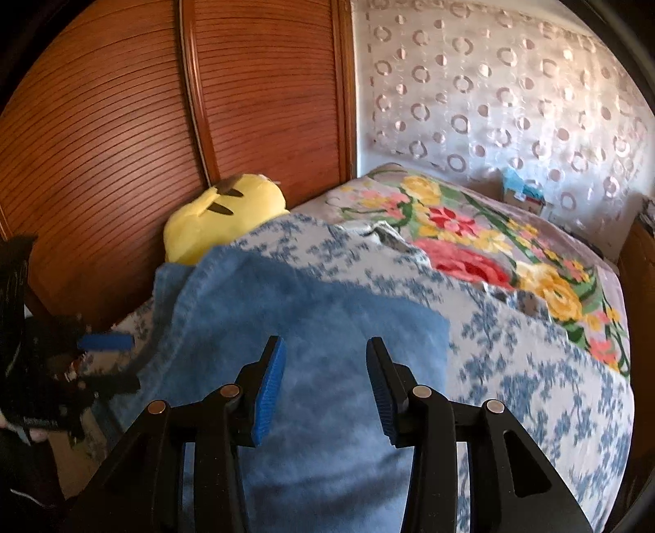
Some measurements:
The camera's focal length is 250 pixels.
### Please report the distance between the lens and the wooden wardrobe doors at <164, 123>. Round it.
Roughly 50 cm from the viewpoint.

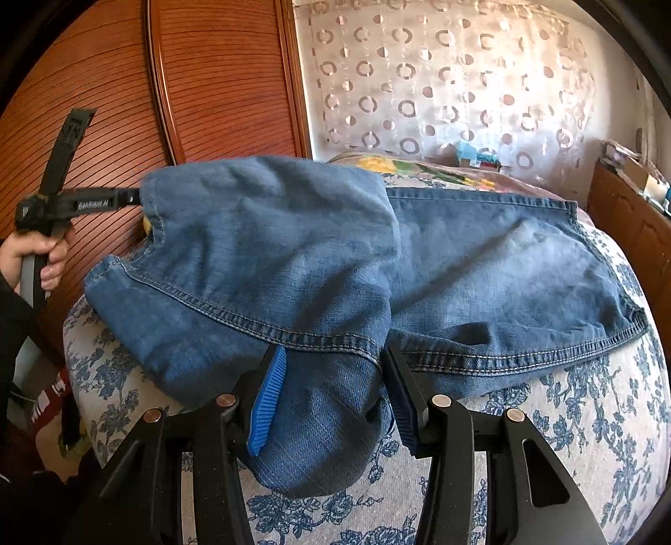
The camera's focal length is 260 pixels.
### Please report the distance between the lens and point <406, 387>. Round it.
Roughly 8 cm from the viewpoint.

